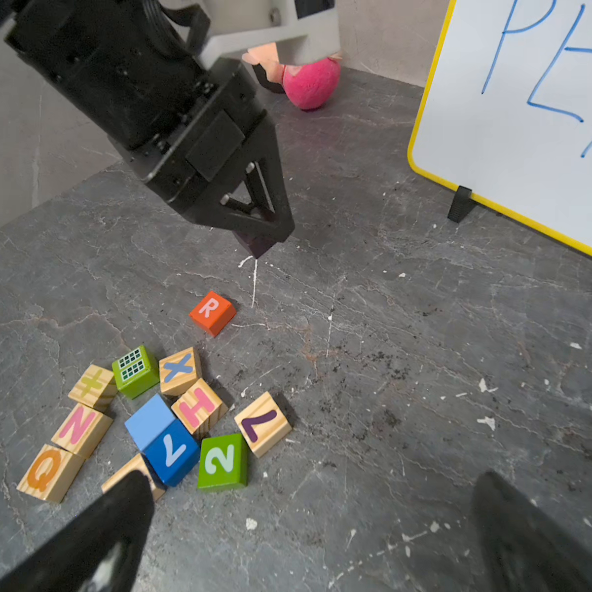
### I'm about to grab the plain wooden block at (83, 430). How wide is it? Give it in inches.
~1.3in

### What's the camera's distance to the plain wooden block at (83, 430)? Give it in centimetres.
~25.4cm

